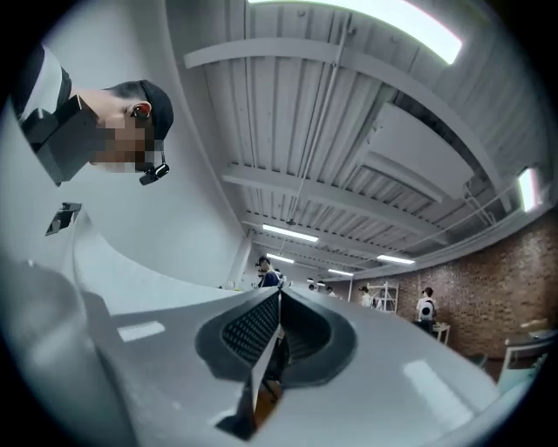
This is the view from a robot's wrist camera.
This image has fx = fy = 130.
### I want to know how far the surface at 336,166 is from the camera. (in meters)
That's 1.702 m.

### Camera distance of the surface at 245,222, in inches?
Its depth is about 142.3 in.

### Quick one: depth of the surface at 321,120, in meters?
Somewhere near 1.171 m.

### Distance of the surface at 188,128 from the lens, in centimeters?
Around 119.7 cm.

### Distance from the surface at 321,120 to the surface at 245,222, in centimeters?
302.2 cm or so.

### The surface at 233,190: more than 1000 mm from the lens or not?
yep

